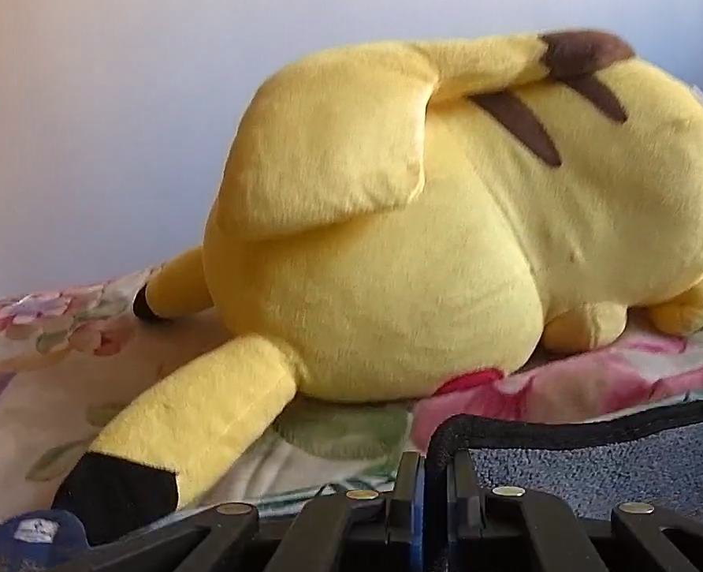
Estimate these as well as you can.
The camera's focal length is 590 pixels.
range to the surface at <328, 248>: 32.2cm
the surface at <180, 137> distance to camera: 133.3cm
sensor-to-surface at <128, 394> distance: 43.7cm
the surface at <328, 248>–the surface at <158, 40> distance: 116.1cm
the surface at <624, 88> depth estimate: 35.4cm
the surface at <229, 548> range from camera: 8.0cm
